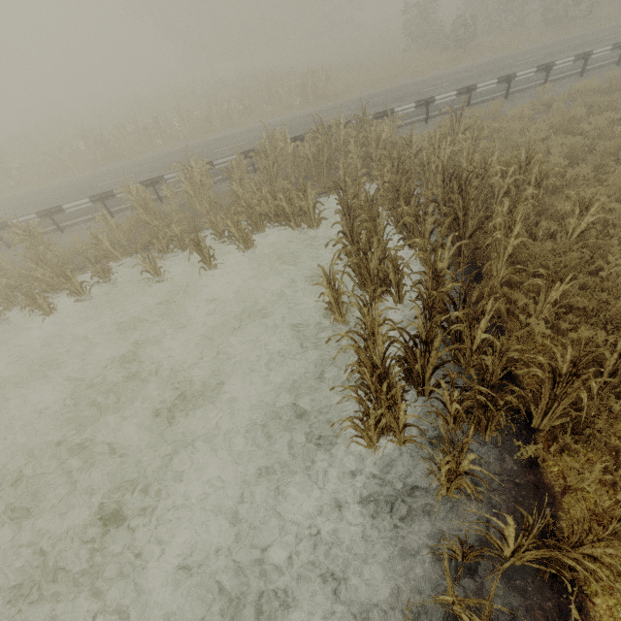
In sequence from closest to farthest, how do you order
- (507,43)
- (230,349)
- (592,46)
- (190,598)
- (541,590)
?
(541,590)
(190,598)
(230,349)
(592,46)
(507,43)

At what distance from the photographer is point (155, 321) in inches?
341

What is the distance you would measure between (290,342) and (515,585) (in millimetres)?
5042

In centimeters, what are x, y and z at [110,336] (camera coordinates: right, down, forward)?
(-553, 71, 857)

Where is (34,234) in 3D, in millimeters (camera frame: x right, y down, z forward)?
(-8453, -2332, 9508)

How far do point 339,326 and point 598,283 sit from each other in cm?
502

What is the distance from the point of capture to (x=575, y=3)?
2288 centimetres

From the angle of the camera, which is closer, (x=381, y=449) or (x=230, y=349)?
(x=381, y=449)

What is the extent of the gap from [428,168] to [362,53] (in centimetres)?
3230

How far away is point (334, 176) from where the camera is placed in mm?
11539

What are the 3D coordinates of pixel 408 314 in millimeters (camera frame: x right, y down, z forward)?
(2076, 93, 6609)

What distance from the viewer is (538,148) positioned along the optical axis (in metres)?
9.86

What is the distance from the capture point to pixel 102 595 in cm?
445

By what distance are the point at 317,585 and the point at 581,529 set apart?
2.99m

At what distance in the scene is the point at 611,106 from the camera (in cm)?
1077

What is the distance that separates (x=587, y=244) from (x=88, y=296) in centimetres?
1278

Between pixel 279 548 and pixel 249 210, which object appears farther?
pixel 249 210

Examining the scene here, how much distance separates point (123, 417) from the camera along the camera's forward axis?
657 cm

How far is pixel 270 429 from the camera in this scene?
558cm

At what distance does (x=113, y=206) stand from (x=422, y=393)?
1415cm

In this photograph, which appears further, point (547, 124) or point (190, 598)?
point (547, 124)

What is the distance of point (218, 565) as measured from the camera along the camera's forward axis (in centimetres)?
433

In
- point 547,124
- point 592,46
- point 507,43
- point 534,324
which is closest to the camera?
point 534,324
